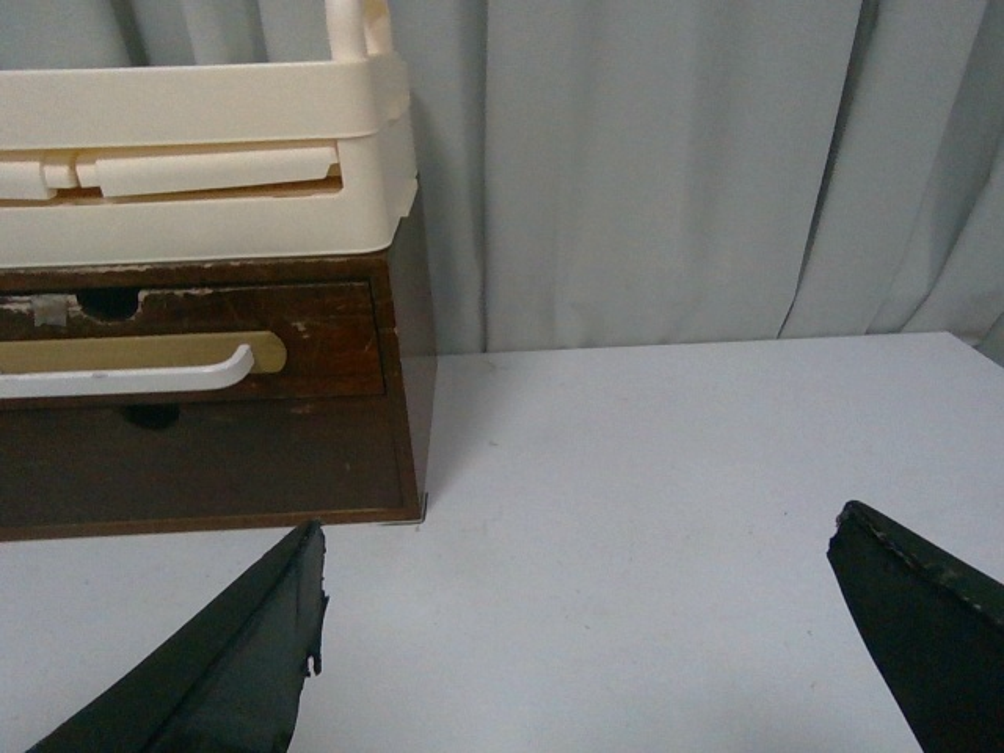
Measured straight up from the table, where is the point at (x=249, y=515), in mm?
The point at (x=249, y=515) is 19 mm above the table.
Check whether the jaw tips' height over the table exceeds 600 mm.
No.
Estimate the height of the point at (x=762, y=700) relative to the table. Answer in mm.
The point at (x=762, y=700) is 0 mm above the table.
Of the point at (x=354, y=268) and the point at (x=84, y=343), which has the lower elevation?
The one that's lower is the point at (x=84, y=343).
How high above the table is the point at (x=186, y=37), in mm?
Relative to the table, the height of the point at (x=186, y=37) is 332 mm.
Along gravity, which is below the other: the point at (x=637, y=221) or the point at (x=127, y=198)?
Of the point at (x=637, y=221) and the point at (x=127, y=198), the point at (x=637, y=221) is lower.
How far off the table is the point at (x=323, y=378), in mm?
Measured up from the table, the point at (x=323, y=378) is at 139 mm.
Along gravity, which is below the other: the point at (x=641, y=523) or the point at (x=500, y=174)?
Of the point at (x=641, y=523) and the point at (x=500, y=174), the point at (x=641, y=523) is lower.
